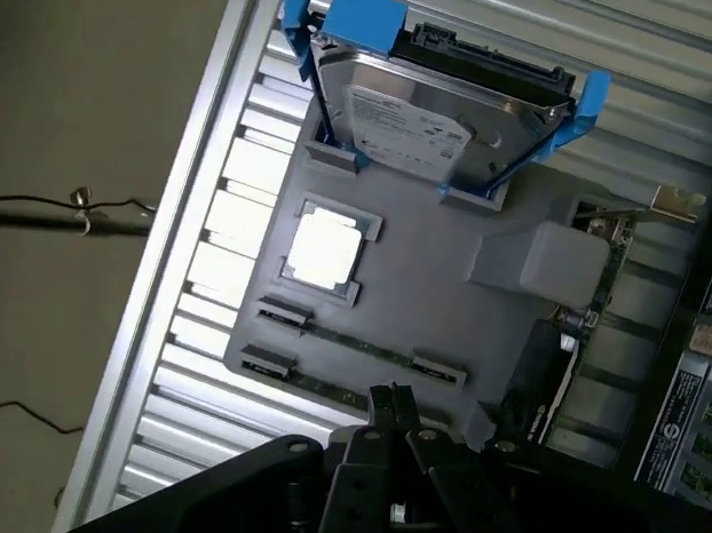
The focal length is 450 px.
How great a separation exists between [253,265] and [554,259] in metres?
0.212

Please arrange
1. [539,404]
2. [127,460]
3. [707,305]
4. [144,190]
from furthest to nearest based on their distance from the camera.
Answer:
[144,190] → [127,460] → [707,305] → [539,404]

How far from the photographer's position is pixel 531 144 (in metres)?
0.188

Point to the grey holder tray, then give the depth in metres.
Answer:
[448,303], 0.310 metres

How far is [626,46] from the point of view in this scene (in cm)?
31.0

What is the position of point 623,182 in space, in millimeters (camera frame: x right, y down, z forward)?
(186, -58, 311)

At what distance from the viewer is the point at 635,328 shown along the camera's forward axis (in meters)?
0.311

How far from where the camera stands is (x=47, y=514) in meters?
1.221

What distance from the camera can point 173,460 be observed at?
32.9 cm

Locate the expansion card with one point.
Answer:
(614,269)

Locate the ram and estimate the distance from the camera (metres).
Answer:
[358,347], 0.309 metres

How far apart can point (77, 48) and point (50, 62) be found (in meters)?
0.081

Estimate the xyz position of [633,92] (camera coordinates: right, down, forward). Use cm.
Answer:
(19.2, -12.1, 31.0)

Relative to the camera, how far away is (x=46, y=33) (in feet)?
3.875

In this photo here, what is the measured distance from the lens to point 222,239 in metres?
0.328

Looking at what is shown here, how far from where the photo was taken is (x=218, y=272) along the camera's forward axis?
1.066ft

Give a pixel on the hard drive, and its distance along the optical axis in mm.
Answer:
(413, 125), 213 mm

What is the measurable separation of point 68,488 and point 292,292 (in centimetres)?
22.8

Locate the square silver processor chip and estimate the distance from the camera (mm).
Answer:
(323, 247), 300 mm

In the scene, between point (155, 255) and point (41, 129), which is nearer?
point (155, 255)

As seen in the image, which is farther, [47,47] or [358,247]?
[47,47]

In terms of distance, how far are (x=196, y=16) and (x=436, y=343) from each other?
3.871 ft
